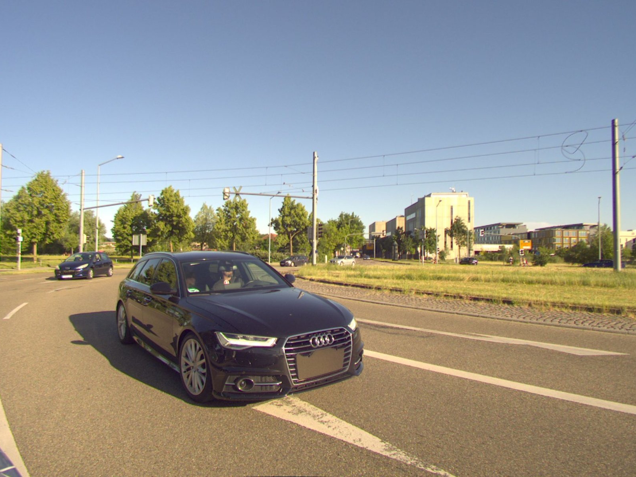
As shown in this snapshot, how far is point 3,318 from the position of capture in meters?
8.17

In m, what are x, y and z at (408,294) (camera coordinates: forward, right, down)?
(12.30, 2.74, 1.64)

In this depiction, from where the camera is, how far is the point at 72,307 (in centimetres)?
979

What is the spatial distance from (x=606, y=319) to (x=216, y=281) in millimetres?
7569

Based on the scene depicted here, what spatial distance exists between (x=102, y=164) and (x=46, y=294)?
26.6m

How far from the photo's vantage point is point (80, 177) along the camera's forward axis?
33619 mm

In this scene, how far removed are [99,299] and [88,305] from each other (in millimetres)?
1419

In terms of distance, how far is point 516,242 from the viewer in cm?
7057

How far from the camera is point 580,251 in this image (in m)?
68.8

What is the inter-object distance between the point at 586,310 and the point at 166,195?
43.6 metres

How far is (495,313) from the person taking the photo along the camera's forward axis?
9.15m

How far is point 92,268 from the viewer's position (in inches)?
826

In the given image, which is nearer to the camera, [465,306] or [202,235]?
[465,306]

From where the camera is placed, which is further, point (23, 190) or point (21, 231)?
point (23, 190)

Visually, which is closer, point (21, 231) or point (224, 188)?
point (224, 188)

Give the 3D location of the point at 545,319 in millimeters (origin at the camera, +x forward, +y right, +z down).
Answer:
(8299, 4515, 1568)

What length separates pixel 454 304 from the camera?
10.1 m

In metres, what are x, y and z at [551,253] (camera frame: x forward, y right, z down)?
(74.83, 41.94, 2.63)

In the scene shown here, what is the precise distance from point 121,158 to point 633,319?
37.6 meters

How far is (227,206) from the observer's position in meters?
55.0

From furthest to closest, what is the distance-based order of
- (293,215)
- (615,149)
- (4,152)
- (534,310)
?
(293,215), (4,152), (615,149), (534,310)

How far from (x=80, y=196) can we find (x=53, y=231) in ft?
33.4

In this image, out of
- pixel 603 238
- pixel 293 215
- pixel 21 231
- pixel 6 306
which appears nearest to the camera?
pixel 6 306
